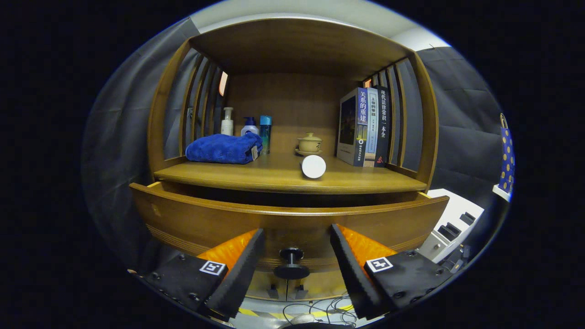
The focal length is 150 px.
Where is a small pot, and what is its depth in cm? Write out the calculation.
Location: (309, 143)
Opposite edges: (299, 142), (321, 142)
Size in the image = 321 - 299 = 22 px
Physical size ≈ 7.5 cm
Depth = focal length * physical size / size in the image = 150 * 7.5 / 22 = 51.1 cm
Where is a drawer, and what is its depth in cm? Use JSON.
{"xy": [194, 223], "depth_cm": 15.0}
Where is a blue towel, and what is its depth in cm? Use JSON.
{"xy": [222, 149], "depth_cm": 31.2}
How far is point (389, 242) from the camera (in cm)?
17.1
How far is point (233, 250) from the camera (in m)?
0.099
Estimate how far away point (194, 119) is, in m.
0.353
